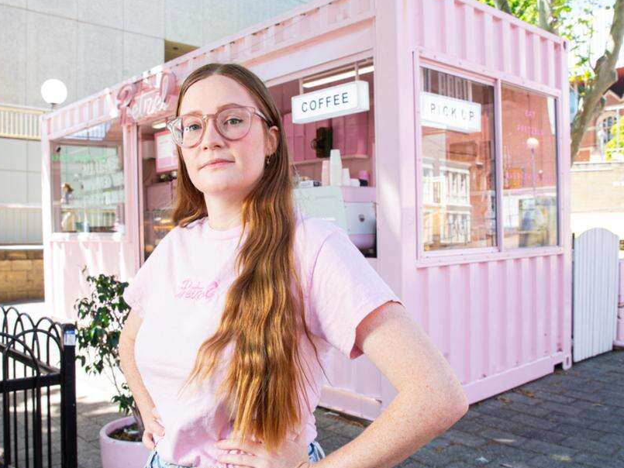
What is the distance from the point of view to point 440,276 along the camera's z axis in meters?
5.02

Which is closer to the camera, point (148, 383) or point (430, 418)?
point (430, 418)

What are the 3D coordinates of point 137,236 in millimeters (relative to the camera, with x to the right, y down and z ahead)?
(-2328, 36, 7920)

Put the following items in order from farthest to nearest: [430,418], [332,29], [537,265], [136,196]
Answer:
[136,196] → [537,265] → [332,29] → [430,418]

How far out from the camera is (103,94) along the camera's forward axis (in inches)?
333

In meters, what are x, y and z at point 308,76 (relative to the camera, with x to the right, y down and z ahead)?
(-0.04, -1.41, 5.42)

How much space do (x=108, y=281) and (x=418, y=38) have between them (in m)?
3.03

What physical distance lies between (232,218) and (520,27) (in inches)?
212

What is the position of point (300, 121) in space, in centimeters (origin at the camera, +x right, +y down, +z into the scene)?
(-11, -102, 549)

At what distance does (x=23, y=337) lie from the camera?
130 inches

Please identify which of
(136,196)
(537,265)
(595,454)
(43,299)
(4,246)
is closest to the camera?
(595,454)

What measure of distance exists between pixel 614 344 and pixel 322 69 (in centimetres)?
521

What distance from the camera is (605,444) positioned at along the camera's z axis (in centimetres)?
439

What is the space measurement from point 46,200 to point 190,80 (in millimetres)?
9592

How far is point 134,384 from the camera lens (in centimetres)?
173

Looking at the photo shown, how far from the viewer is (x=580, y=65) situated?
1167 cm

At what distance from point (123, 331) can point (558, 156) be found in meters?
5.71

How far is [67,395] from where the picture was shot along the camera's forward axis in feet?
8.97

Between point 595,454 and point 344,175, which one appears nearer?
point 595,454

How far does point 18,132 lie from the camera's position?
20.2m

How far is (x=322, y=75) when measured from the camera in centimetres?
544

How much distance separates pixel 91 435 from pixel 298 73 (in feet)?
11.5

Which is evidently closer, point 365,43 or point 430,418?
point 430,418
